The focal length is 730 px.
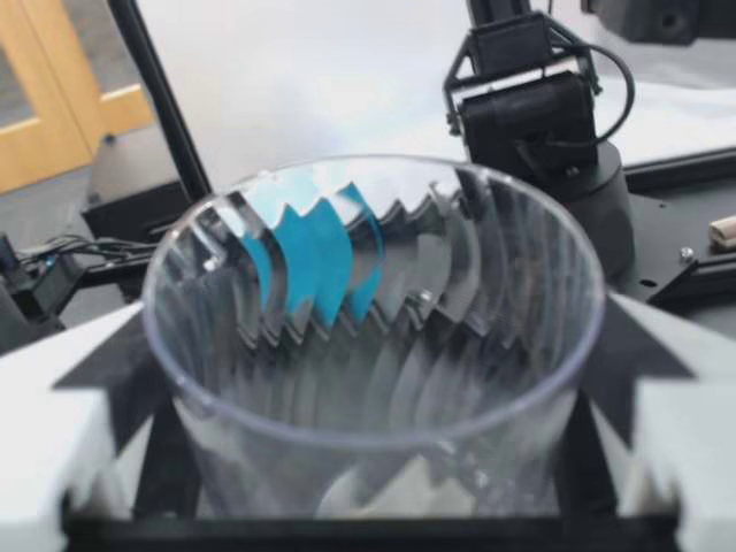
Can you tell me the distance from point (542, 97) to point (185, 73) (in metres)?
0.379

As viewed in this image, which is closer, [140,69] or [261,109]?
[140,69]

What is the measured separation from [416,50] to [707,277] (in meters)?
0.417

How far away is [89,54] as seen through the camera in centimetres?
304.8

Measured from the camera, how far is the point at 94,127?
302.8 cm

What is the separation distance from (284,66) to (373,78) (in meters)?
0.101

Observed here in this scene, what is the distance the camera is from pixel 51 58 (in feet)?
9.399

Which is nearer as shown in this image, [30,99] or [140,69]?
[140,69]

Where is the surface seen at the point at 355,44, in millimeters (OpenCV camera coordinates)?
(-9, -257, 775)

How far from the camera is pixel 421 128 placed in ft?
2.796

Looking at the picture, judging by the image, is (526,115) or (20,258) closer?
(526,115)

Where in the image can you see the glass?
(380, 346)

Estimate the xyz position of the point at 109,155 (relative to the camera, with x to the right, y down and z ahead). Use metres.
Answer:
(-0.829, -0.426, 2.383)

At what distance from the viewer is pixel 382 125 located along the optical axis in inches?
32.87

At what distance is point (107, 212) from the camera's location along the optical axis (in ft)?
6.505

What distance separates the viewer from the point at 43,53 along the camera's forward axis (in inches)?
111.90

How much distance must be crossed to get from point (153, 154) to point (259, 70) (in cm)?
161.6

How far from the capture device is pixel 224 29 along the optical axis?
0.713 metres
